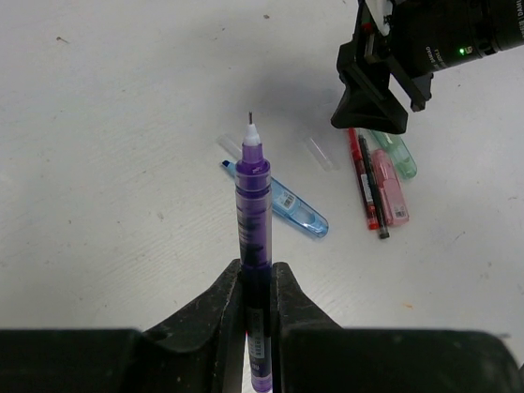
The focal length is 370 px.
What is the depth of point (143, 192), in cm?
31.3
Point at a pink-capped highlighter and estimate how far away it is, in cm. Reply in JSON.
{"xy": [392, 199], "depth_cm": 38.5}
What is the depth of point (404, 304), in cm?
37.5
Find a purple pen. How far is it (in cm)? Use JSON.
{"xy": [253, 169], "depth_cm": 9.4}
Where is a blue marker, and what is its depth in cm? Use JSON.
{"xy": [291, 206], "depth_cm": 34.2}
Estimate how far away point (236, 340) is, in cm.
10.8
